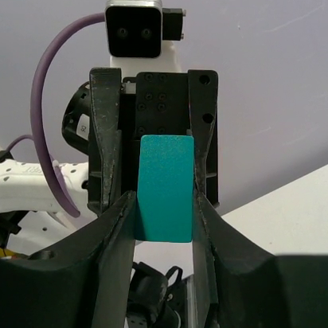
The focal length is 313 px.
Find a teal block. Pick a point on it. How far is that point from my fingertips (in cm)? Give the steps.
Where the fingertips would meet: pixel (165, 199), depth ≈ 14.9 cm
Teal block: pixel (166, 188), depth ≈ 14.3 cm
Ahead = object depth - fingertip depth = 14.3 - 14.9 = -0.6 cm
Right of the fingertips ≈ 0.1 cm
Down from the fingertips ≈ -0.6 cm
Total distance = √(ahead² + right² + down²) = √((-0.6)² + 0.1² + (-0.6)²) = 0.9 cm
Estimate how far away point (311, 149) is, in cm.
74.8
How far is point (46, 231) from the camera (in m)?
0.473
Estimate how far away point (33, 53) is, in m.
0.638
